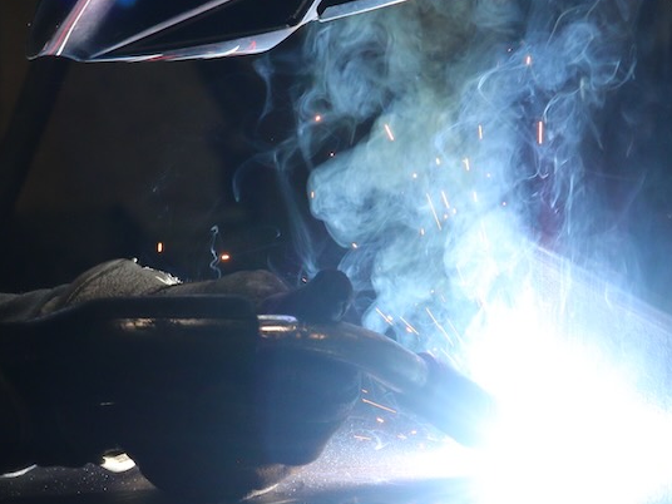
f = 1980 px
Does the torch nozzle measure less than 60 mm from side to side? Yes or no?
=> yes
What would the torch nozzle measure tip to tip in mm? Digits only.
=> 150
